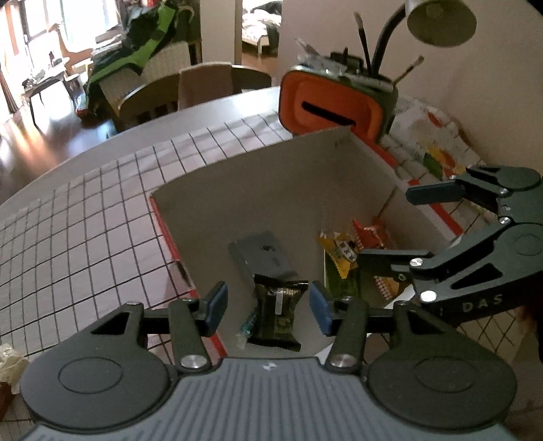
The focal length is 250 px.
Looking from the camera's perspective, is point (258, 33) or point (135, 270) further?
point (258, 33)

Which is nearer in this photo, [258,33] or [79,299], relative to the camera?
[79,299]

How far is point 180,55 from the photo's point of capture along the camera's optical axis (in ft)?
4.753

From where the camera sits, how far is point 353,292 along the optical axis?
27.4 cm

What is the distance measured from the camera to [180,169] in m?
0.405

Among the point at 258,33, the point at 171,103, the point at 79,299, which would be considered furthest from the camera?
the point at 258,33

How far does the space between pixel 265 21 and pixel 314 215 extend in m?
3.382

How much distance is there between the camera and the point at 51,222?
1.072 feet

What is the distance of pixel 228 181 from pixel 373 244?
17.9 centimetres

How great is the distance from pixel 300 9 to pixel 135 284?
1.099 meters

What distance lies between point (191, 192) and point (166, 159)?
20.0 cm

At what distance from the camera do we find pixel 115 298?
0.272 metres

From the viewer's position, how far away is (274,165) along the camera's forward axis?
0.307 meters

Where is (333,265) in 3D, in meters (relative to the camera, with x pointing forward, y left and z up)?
(0.288, -0.076, -0.048)

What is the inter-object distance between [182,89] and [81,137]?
1.849 metres

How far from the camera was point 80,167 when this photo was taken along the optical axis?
404 mm

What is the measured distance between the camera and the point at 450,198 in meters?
0.172

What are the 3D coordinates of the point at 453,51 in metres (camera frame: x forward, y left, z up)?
(0.413, -0.491, 0.462)

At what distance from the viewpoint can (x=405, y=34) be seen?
1.668 ft

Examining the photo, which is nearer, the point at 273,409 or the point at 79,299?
the point at 273,409

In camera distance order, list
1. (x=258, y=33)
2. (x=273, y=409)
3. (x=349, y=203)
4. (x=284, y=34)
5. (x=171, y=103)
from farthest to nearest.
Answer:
(x=258, y=33)
(x=284, y=34)
(x=171, y=103)
(x=349, y=203)
(x=273, y=409)

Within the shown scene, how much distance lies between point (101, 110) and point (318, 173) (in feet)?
6.243

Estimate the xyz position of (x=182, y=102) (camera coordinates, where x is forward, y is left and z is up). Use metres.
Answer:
(0.653, 0.254, 0.359)
